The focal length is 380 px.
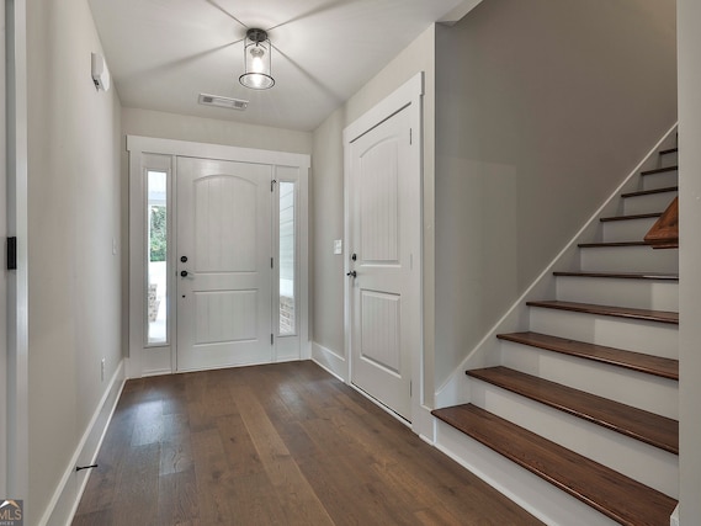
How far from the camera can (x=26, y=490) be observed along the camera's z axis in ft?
3.47

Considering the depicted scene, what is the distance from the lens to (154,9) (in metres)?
2.07

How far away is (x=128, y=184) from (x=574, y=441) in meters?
3.68

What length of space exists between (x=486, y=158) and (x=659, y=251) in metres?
1.17

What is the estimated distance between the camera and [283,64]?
8.91 ft

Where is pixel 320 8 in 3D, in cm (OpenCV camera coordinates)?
(-17, -141, 210)

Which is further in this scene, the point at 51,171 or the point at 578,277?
the point at 578,277

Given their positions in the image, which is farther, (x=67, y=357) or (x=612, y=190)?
(x=612, y=190)

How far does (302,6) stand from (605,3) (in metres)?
2.24

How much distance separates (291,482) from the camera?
1816 mm

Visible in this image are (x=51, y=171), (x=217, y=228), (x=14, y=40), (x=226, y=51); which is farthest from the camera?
(x=217, y=228)

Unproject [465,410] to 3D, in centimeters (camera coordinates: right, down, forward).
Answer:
(65, 84, 221)

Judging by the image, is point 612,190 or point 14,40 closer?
point 14,40

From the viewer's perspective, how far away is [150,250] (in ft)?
11.2

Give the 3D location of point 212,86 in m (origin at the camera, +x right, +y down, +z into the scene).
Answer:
(-1.10, -1.41, 3.01)

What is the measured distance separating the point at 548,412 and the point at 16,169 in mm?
2251

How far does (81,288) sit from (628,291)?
9.73ft

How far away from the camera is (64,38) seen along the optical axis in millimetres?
1592

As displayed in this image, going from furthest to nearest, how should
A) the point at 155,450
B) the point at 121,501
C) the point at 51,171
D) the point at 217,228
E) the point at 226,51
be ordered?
the point at 217,228
the point at 226,51
the point at 155,450
the point at 121,501
the point at 51,171

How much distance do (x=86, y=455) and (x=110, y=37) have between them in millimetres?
2394

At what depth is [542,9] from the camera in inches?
99.5

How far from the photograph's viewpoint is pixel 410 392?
2.45m

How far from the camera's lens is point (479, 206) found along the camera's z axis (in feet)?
7.74
